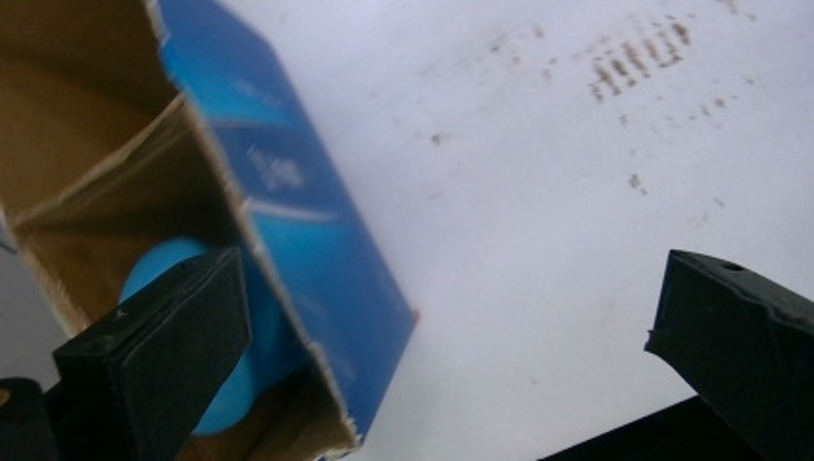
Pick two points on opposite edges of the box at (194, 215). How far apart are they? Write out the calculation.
Real size ≈ 17.5 cm
Opposite edges: (49, 293), (322, 148)
Apparent size = √((322 - 49)² + (293 - 148)²) = 309 px
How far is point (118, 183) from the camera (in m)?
0.183
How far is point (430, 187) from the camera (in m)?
0.313
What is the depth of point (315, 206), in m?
0.239
